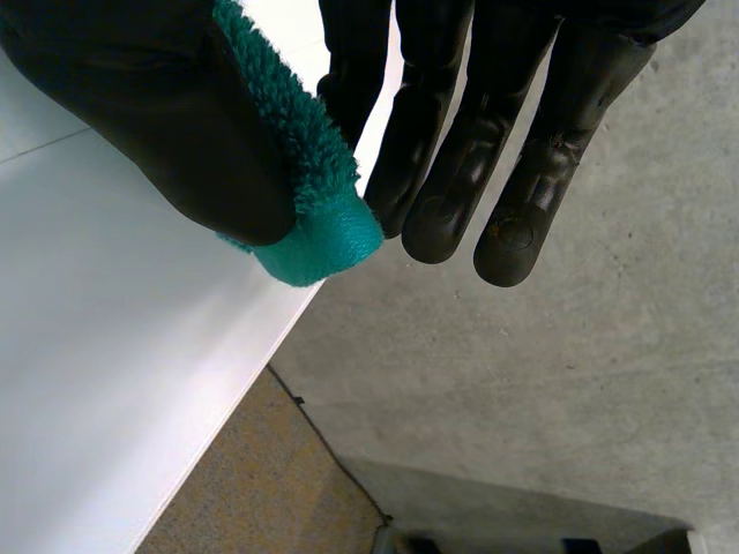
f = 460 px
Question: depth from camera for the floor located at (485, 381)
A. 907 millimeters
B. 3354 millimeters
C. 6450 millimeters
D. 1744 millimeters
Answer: A.

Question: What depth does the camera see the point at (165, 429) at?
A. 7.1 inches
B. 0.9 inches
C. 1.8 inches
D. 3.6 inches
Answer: A.

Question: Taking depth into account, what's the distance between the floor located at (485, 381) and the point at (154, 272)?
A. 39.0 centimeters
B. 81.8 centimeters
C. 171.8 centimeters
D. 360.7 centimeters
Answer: B.

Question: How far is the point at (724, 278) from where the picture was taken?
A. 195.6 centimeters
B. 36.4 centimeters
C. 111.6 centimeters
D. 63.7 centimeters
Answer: D.

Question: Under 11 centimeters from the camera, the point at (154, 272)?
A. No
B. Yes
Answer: A.

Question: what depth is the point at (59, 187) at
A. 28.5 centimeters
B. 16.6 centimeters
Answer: B.

